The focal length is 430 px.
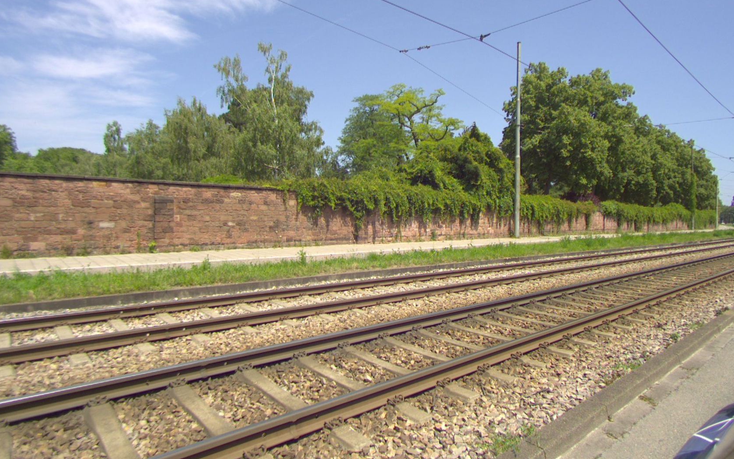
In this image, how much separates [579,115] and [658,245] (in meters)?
18.1

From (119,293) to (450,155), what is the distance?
20448 millimetres

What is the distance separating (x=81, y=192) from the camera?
1163 cm

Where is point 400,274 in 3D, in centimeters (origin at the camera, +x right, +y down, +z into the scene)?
(85, 111, 1127)

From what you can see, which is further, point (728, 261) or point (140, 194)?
point (728, 261)

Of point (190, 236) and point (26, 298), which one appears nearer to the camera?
point (26, 298)

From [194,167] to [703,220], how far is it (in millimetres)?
76171

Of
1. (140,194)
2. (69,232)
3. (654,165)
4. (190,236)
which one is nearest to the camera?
(69,232)

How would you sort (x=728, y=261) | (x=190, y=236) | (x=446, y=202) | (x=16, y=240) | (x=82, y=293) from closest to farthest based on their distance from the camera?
(x=82, y=293)
(x=16, y=240)
(x=190, y=236)
(x=728, y=261)
(x=446, y=202)

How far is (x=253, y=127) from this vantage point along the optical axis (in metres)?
30.4

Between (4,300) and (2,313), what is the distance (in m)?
0.24

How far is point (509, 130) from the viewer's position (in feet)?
164

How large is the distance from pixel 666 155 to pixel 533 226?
3826cm

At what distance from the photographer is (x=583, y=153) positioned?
39356mm

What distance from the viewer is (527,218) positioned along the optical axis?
28.8m

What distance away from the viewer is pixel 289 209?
15.9 m

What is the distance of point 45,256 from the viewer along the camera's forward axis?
36.6 feet

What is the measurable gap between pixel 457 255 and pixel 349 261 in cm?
401

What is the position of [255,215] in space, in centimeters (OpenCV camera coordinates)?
(-389, -46, 1503)

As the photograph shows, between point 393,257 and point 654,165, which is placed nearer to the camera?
point 393,257

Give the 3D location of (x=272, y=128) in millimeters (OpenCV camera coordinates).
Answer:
(-7032, -7227, 32024)

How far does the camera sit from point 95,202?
1187 cm

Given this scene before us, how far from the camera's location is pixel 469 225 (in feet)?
78.6
